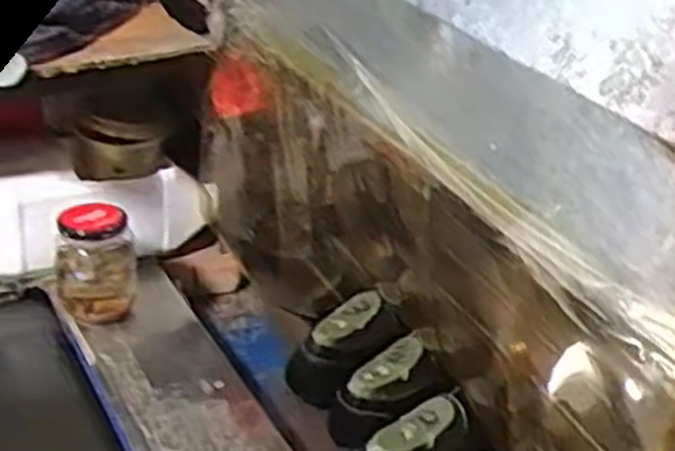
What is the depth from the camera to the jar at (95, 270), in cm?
101.4
